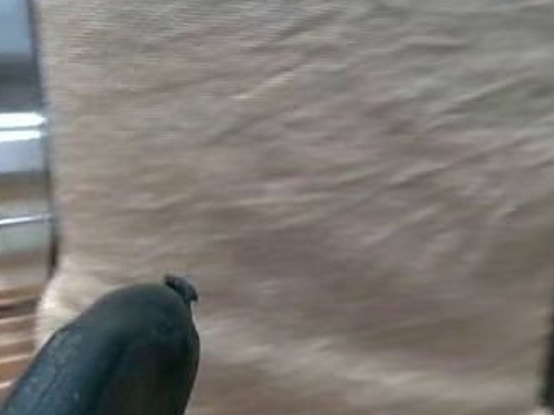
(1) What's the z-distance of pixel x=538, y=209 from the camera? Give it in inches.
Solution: about 14.3in
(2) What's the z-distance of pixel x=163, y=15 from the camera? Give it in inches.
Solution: about 10.2in
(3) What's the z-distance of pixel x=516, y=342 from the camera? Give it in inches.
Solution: about 15.7in
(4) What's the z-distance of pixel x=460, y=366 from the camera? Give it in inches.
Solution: about 15.0in
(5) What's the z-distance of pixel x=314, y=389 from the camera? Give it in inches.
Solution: about 13.5in
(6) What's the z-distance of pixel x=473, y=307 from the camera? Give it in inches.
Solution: about 14.5in
